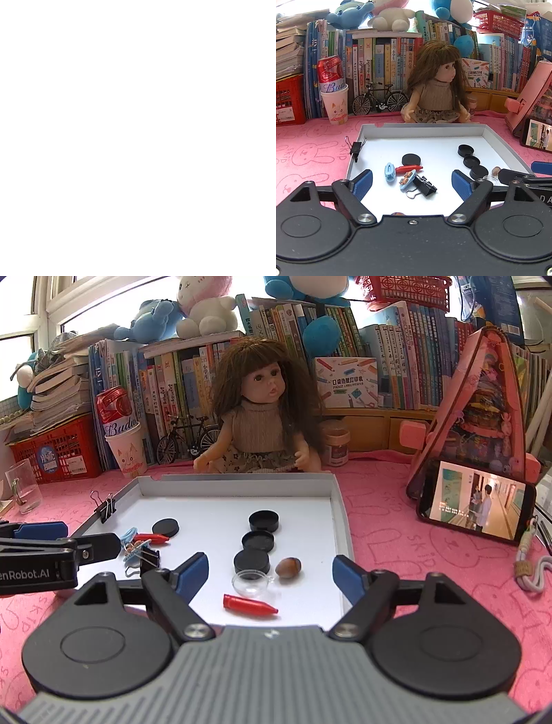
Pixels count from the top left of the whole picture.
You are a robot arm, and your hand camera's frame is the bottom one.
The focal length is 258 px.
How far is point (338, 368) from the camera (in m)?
0.417
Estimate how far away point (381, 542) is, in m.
0.259
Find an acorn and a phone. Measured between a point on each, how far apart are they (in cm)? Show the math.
Acorn: at (288, 568), depth ≈ 21.9 cm
Phone: at (476, 505), depth ≈ 24.1 cm
Offset across the image ≈ 24.0 cm
Depth offset = 24.1 - 21.9 = 2.2 cm
Total distance = sqrt(offset across the image^2 + depth offset^2) = sqrt(24.0^2 + 2.2^2) = 24.1 cm
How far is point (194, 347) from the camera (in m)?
0.437
